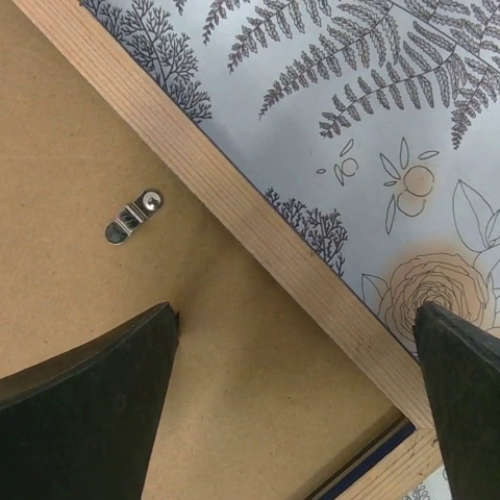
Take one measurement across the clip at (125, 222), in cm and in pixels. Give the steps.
True span ≈ 2.3 cm
Opposite edges: (108, 239), (158, 192)
Apparent span = √((158 − 108)² + (239 − 192)²) = 69 px
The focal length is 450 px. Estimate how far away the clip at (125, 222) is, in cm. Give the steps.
Distance from the camera = focal length × true span ÷ apparent span = 450 × 2.3 ÷ 69 = 15.0 cm
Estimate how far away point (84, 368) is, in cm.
8.8
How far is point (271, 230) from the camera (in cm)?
13.8
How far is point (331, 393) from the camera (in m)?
0.154
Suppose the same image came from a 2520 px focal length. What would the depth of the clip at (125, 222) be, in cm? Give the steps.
Distance from the camera = focal length × true span ÷ apparent span = 2520 × 2.3 ÷ 69 = 84.0 cm
